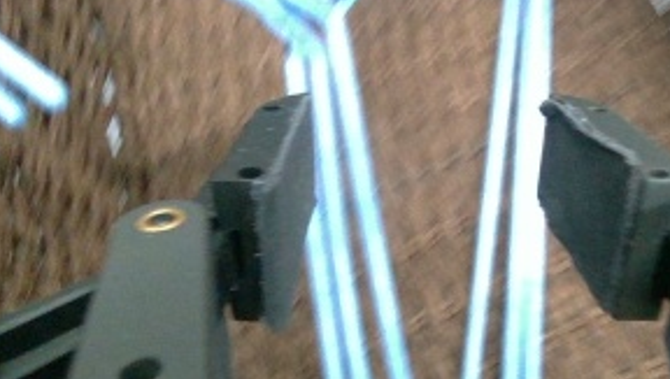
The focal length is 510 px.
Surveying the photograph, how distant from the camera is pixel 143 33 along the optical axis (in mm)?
233

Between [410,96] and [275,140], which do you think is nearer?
[275,140]

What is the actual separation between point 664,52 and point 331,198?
165mm

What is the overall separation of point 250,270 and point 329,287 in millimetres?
112

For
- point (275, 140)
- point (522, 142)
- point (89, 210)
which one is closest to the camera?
point (275, 140)

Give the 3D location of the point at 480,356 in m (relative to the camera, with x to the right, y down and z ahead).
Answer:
(0.053, 0.061, 0.180)

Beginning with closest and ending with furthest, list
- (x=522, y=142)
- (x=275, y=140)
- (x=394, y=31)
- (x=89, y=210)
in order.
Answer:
(x=275, y=140) < (x=89, y=210) < (x=522, y=142) < (x=394, y=31)

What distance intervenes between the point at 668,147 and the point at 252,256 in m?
0.194

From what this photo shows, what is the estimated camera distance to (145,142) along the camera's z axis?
0.217 metres

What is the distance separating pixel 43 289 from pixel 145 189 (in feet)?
0.284

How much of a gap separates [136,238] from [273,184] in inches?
0.82

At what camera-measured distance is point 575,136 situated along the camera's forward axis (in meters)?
0.092

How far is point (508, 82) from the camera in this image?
0.700 ft

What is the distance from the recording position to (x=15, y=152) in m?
0.134

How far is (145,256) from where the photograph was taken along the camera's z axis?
71 mm

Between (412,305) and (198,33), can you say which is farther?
(198,33)

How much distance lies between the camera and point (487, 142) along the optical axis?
205 mm

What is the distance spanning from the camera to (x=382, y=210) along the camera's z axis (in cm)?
20.0

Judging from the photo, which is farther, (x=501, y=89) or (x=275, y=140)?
(x=501, y=89)

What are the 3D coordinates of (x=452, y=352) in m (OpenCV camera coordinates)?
(0.043, 0.059, 0.182)

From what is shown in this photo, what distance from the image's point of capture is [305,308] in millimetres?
191

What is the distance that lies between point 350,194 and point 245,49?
82mm

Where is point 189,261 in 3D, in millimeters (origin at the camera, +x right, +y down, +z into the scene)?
(-19, 9, 70)
